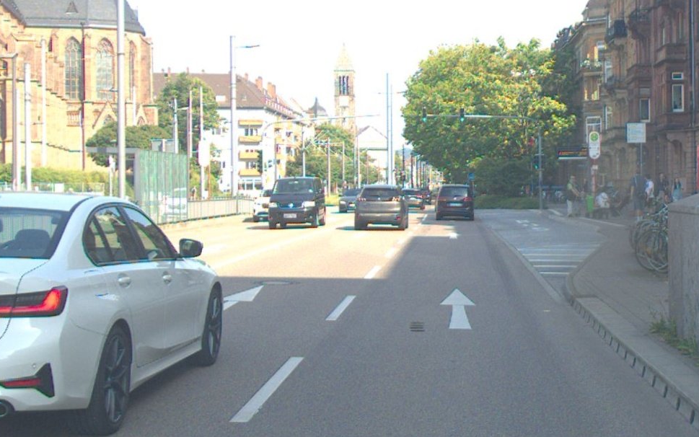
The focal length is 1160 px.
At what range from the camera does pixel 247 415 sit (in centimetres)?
809

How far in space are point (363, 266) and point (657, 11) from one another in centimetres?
5357

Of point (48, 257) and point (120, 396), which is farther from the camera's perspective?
point (120, 396)

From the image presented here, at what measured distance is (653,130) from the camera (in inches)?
2869

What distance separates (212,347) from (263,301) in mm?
5127

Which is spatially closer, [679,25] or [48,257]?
[48,257]

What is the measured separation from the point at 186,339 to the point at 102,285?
2003 mm

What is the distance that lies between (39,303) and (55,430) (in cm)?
63

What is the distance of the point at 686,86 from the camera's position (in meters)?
62.2

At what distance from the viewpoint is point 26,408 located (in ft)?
20.1

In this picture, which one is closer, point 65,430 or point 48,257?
point 65,430

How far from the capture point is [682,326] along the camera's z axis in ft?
36.1

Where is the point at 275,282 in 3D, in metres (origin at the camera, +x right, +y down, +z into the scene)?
(-1.19, 0.99, 19.27)

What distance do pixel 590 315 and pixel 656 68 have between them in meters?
53.7

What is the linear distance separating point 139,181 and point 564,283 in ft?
84.7

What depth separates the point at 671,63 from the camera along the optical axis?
6234cm

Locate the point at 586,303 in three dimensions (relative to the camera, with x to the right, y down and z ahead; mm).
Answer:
(3054, 1048, 14828)

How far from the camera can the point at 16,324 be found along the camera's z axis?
6191 mm

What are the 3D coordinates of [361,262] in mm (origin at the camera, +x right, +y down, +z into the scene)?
(252, 859, 24001)

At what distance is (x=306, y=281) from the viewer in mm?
19322

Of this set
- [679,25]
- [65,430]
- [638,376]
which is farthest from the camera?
[679,25]

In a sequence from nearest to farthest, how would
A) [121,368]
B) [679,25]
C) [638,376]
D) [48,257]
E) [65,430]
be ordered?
[65,430] → [48,257] → [121,368] → [638,376] → [679,25]

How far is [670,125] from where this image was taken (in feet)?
205
